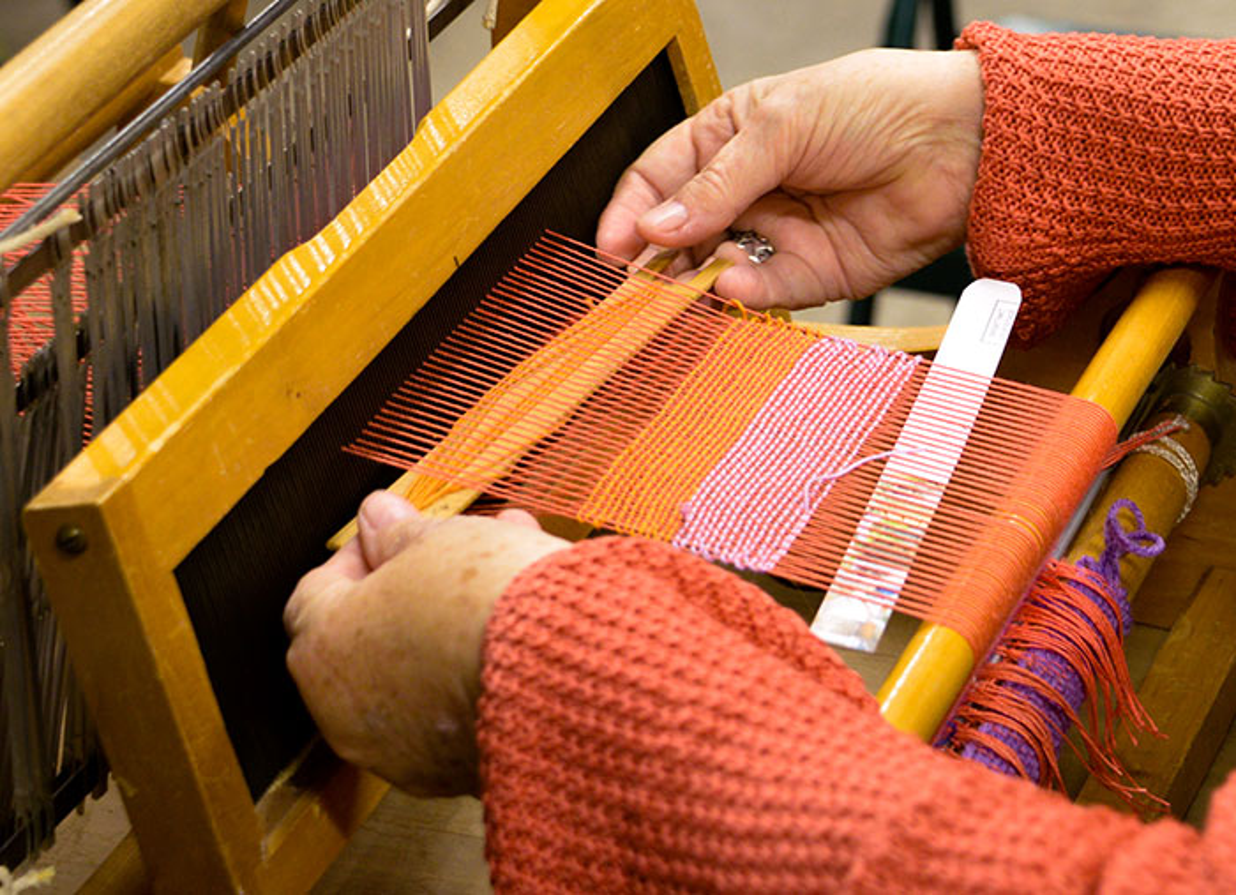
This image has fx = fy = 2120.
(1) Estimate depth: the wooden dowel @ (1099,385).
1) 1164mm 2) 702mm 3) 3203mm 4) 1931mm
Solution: 2)
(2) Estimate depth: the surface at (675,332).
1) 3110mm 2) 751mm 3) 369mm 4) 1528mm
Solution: 2)
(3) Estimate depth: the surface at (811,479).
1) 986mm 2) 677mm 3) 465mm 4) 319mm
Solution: 2)
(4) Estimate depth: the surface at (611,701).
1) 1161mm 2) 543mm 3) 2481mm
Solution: 2)
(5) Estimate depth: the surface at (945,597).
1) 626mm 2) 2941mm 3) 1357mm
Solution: 1)
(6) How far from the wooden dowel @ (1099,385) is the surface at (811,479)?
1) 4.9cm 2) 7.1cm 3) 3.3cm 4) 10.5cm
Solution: 4)
